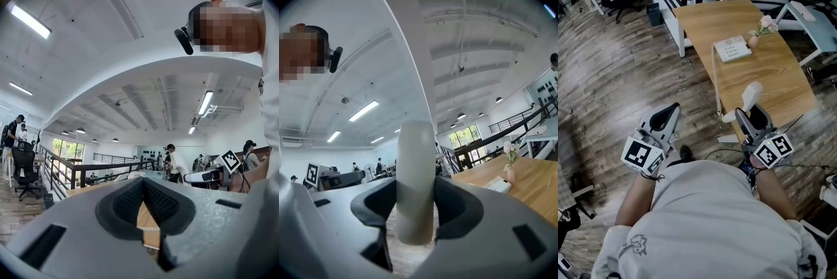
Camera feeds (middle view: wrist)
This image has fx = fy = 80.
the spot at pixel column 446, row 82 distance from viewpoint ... 323.4 cm
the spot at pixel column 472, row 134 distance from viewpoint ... 685.1 cm
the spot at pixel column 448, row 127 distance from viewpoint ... 708.2 cm
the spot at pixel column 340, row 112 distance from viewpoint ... 265.1 cm
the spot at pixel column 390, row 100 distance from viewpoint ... 339.7 cm
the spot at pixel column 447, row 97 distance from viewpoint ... 456.5 cm
